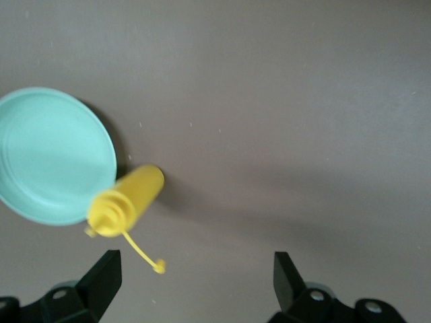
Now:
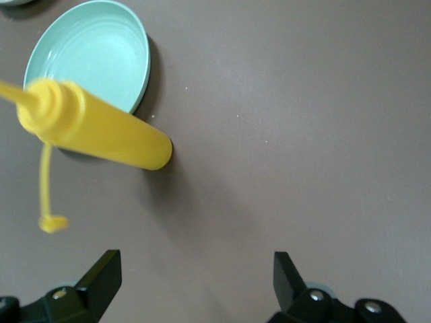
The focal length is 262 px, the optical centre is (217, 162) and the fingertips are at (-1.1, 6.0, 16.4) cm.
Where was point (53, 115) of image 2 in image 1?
[123, 218]
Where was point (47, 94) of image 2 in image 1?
[111, 211]
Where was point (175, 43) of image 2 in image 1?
[105, 94]
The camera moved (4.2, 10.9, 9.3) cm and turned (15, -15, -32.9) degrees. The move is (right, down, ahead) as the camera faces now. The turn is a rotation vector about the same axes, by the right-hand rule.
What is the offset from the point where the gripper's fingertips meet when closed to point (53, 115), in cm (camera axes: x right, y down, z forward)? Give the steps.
Match in image 1: (123, 218)
Lens distortion: small
With the camera's turn undone = (123, 218) rotated by (-15, 15, 32.9) degrees = (155, 242)
Parallax in y = 242 - 115 = 127 px
Pixels from centre = 242 - 162 = 80 px
Depth = (focal length * move down - pixels from centre * move ahead) / parallax = (262 * 10.9 - 80 * 9.3) / 127 = (2855.8 - 744) / 127 = 2111.8 / 127 = 16.6 cm
Right of the camera: about -10.5 cm
Down from the camera: about -3.1 cm
Offset = (right, down, depth) - fingertips = (-10.5, -3.1, 16.6) - (-1.1, 6.0, 16.4) = (-9.4, -9.1, 0.2) cm
Between the fingers? no
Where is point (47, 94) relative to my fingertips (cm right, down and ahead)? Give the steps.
Match in image 1: (111, 211)
Lens distortion: small
With the camera's turn undone = (111, 211) rotated by (-15, 15, 32.9) degrees = (150, 229)
Parallax in y = 229 - 94 = 135 px
Pixels from centre = 229 - 162 = 67 px
Depth = (focal length * move down - pixels from centre * move ahead) / parallax = (262 * 10.9 - 67 * 9.3) / 135 = (2855.8 - 623.1) / 135 = 2232.7 / 135 = 16.5 cm
Right of the camera: about -10.8 cm
Down from the camera: about -4.4 cm
Offset = (right, down, depth) - fingertips = (-10.8, -4.4, 16.5) - (-1.1, 6.0, 16.4) = (-9.7, -10.4, 0.1) cm
Between the fingers? no
